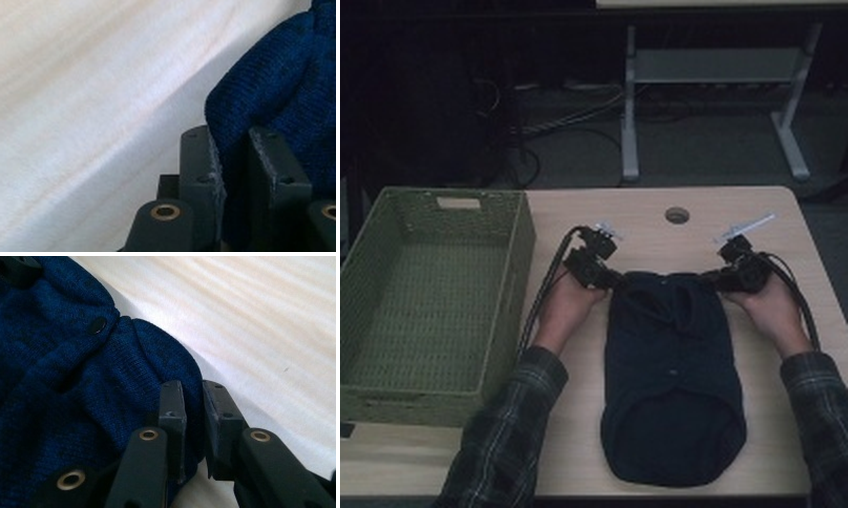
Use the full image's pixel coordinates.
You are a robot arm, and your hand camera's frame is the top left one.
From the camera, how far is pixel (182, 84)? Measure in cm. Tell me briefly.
The picture puts pixel (182, 84) at a depth of 14.1 cm.

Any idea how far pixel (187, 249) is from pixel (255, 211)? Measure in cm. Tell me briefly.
Pixel (187, 249) and pixel (255, 211) are 3.1 cm apart.

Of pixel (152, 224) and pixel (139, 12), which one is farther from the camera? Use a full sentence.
Depth comparison of pixel (139, 12) and pixel (152, 224): the farther is pixel (139, 12).

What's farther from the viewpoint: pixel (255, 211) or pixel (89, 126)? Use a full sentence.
In this photo, of pixel (255, 211) and pixel (89, 126), the more distant one is pixel (89, 126).

